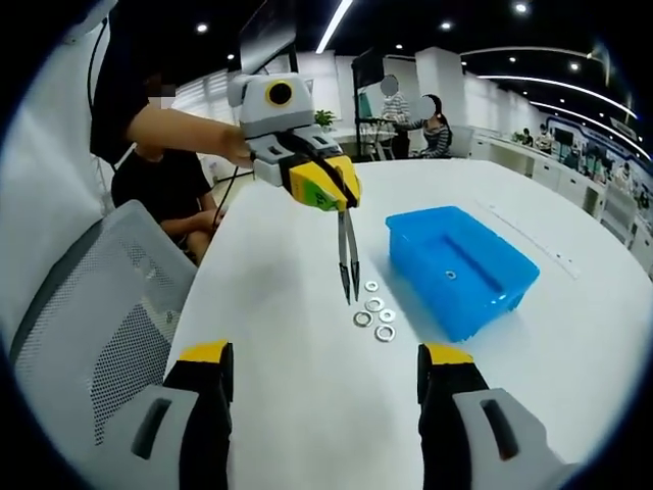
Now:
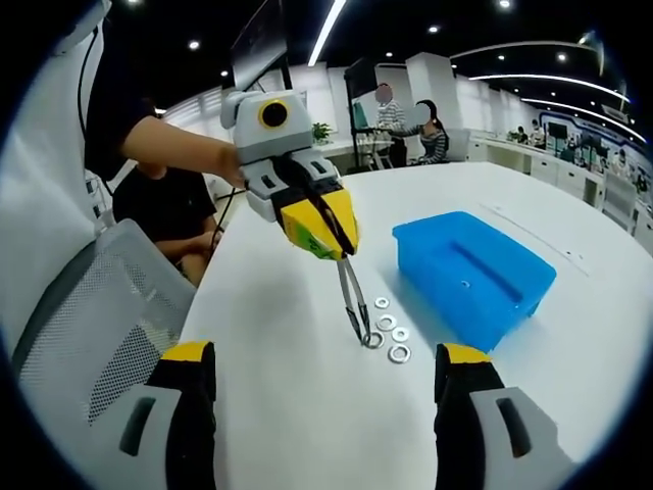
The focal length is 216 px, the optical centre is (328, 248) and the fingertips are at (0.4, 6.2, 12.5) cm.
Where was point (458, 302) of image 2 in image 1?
[443, 291]
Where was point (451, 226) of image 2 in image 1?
[443, 219]
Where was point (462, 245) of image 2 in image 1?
[452, 239]
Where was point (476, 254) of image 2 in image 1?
[465, 248]
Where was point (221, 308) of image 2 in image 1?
[221, 289]
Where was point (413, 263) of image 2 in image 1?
[404, 252]
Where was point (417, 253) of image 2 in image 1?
[408, 243]
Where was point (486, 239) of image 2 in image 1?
[475, 234]
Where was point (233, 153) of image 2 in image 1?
[236, 133]
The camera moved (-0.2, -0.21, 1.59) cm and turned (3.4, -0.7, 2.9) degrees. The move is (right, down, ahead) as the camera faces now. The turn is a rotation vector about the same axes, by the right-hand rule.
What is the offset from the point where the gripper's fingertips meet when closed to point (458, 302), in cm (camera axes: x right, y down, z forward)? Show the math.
Same point in image 1: (443, 291)
Lens distortion: too large to triangulate
Depth ≈ 15.0 cm
Right of the camera ≈ 10.7 cm
Down from the camera ≈ 4.4 cm
Offset = (right, down, depth) - fingertips = (10.7, 4.4, 15.0) - (0.4, 6.2, 12.5) = (10.3, -1.8, 2.5) cm
Would the fingertips close on that exact spot? no
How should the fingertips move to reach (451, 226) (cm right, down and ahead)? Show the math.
Same point in image 1: (443, 219)
Lens distortion: too large to triangulate
Depth ≈ 25.8 cm
Right of the camera ≈ 16.7 cm
Down from the camera ≈ -3.0 cm
Offset = (right, down, depth) - fingertips = (16.7, -3.0, 25.8) - (0.4, 6.2, 12.5) = (16.3, -9.2, 13.3) cm
Would the fingertips close on that exact spot? no
